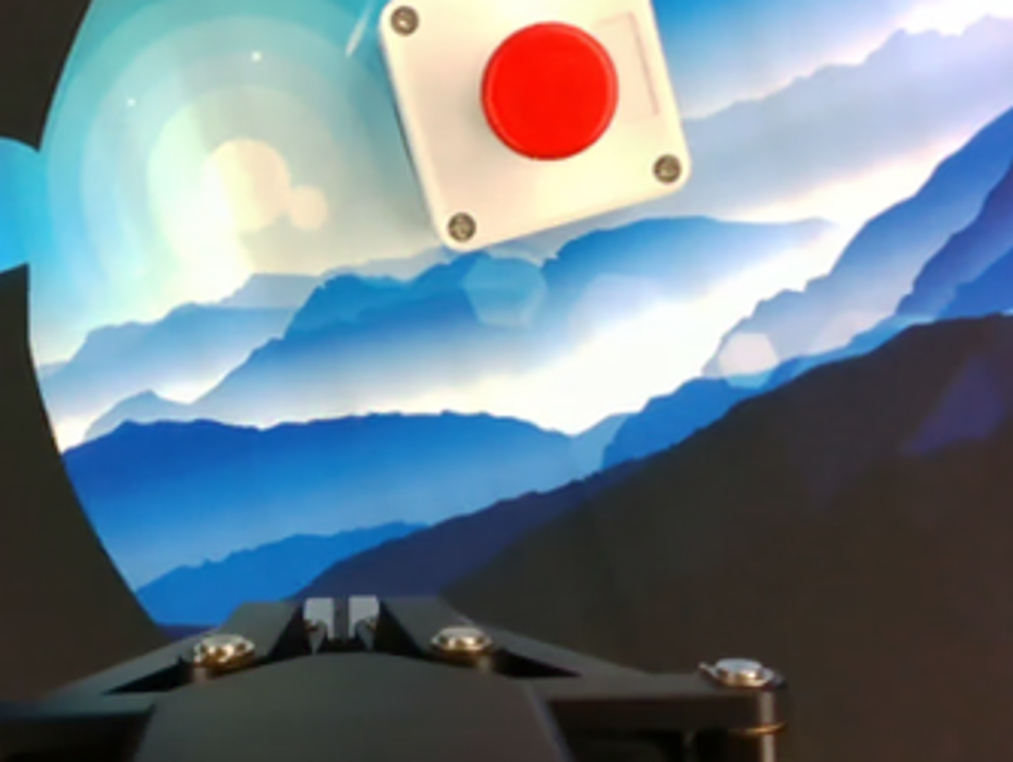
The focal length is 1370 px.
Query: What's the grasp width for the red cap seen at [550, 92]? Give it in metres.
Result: roughly 0.033 m
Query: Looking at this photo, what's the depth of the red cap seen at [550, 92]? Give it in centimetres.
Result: Estimated at 33.9 cm.
